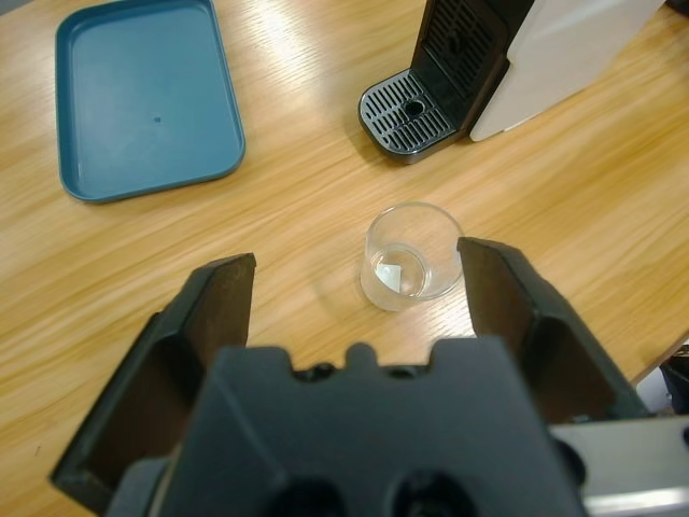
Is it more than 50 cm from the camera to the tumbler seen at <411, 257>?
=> No.
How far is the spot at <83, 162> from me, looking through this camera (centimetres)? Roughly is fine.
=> The depth is 30 cm.
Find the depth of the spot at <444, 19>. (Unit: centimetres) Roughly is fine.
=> Looks like 25 cm.
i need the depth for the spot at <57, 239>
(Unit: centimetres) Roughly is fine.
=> I'd estimate 29 cm.
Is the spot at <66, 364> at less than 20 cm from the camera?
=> No.
